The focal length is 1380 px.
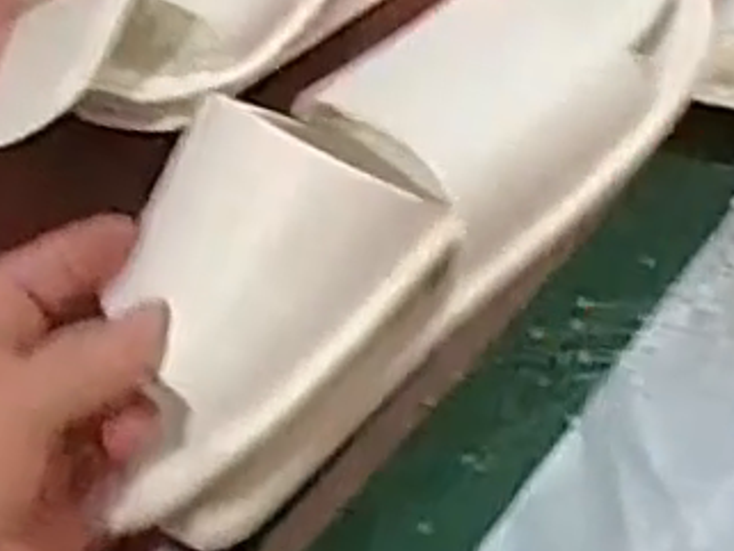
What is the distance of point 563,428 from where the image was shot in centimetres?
59.3

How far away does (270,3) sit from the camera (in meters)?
0.624

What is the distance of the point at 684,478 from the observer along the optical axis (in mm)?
566

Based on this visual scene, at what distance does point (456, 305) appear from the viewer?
0.431m

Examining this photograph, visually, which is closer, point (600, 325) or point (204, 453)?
point (204, 453)

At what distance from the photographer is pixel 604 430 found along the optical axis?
0.589 meters

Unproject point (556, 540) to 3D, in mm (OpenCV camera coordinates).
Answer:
(76, 107, 552)

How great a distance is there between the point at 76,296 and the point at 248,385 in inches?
2.51

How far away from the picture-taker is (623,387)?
60.6cm

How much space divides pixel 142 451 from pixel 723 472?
269 mm

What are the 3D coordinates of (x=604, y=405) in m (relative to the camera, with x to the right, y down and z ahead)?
(0.104, 0.057, 0.599)

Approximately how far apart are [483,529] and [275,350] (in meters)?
0.195

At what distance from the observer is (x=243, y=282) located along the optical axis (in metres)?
0.395

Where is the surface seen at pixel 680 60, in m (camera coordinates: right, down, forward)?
(0.102, -0.071, 0.441)

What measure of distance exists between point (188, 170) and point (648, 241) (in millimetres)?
308

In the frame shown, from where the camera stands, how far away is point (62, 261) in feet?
1.400

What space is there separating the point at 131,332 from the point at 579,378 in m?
0.272

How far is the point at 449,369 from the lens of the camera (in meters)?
0.624

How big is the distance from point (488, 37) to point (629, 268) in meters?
0.227
